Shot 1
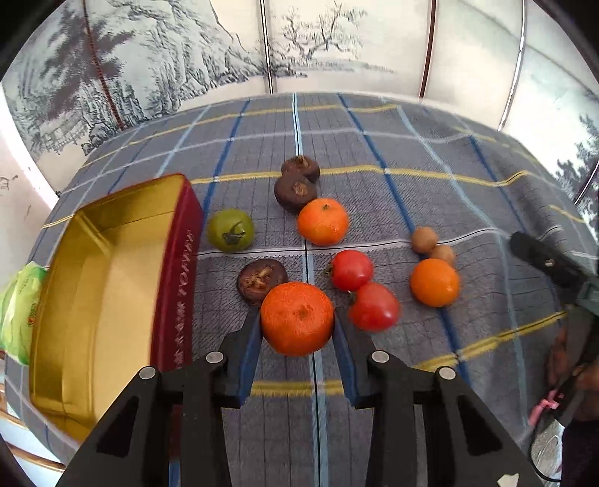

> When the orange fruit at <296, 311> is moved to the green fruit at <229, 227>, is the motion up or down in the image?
up
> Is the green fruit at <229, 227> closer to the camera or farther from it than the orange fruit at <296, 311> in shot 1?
farther
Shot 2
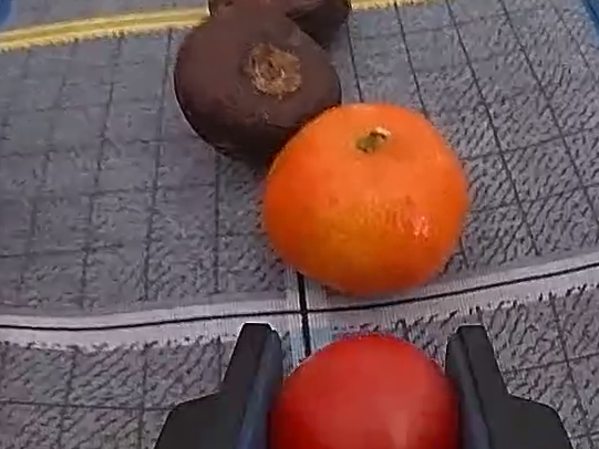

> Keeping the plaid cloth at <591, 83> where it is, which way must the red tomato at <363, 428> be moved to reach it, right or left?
right
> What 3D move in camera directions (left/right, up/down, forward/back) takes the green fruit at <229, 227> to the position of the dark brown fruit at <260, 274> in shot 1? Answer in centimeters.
2.8 right, then 3.6 down, then 1.4 back
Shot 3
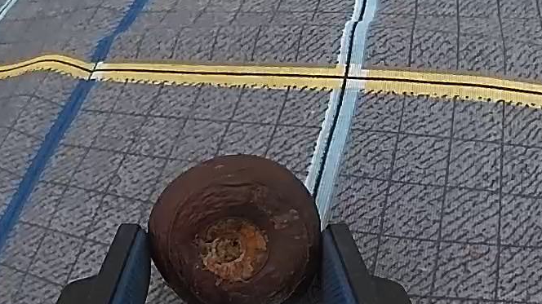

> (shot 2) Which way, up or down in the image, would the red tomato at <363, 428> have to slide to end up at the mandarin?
up
